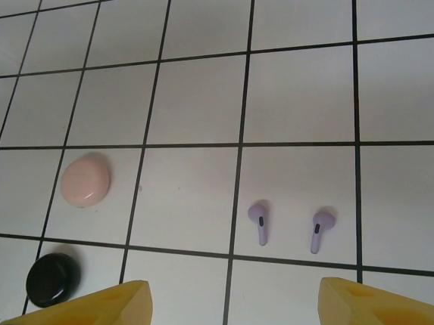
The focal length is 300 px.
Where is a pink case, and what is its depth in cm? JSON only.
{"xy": [85, 181], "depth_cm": 28.6}
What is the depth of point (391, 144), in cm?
24.1
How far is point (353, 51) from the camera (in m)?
0.271
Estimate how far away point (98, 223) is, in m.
0.291
